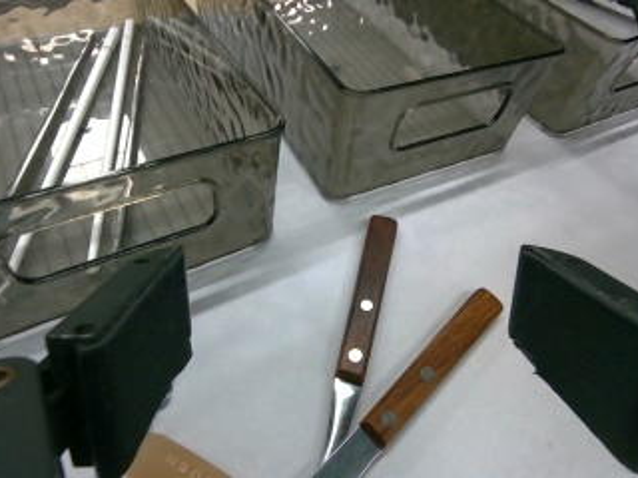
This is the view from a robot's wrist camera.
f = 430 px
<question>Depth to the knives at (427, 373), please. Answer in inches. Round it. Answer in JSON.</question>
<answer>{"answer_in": 8}</answer>
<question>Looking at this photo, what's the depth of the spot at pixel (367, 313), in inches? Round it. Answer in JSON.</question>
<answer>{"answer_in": 8}</answer>
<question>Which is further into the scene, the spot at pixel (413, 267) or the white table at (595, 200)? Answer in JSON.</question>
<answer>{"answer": "white table at (595, 200)"}</answer>
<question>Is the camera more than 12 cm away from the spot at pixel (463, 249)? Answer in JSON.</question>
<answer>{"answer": true}</answer>
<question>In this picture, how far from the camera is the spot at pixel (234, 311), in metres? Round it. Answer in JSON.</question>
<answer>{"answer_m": 0.21}</answer>
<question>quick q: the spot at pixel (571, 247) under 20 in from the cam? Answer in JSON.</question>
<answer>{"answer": true}</answer>
